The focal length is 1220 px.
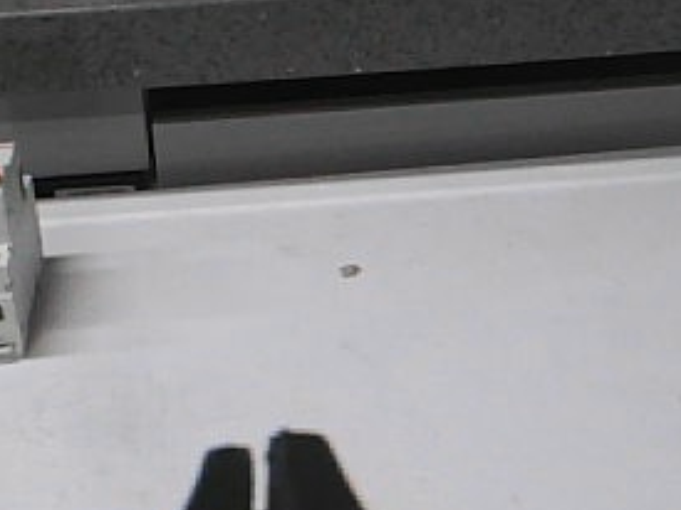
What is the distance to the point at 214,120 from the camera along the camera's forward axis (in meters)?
0.581

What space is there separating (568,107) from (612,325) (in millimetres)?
156

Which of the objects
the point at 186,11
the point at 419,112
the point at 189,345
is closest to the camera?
the point at 189,345

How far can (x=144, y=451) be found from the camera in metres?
0.415

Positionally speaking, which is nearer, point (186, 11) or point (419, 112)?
point (186, 11)

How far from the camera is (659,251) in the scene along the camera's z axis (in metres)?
0.520

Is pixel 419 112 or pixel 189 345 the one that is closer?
pixel 189 345

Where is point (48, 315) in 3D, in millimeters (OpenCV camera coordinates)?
(-119, 25, 491)

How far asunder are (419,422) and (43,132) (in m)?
0.254

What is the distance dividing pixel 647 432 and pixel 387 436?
8.6cm

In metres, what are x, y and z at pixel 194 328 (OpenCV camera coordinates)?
(-0.058, 0.029, 0.481)

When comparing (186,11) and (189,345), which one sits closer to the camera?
(189,345)

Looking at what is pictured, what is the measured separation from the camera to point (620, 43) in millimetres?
558

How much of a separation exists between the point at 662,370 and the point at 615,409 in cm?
3.1

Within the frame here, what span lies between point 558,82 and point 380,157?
0.093 metres

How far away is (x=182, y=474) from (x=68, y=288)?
0.136m

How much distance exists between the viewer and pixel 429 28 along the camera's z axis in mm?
545

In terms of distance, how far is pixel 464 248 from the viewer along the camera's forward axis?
1.731 feet

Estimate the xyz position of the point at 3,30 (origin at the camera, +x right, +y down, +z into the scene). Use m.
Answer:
(-0.148, -0.099, 0.526)

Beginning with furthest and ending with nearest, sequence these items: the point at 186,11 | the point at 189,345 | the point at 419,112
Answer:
the point at 419,112 > the point at 186,11 > the point at 189,345

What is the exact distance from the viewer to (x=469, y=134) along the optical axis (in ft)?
1.961

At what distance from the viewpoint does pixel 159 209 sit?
569 millimetres

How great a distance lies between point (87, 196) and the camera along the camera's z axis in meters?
0.584
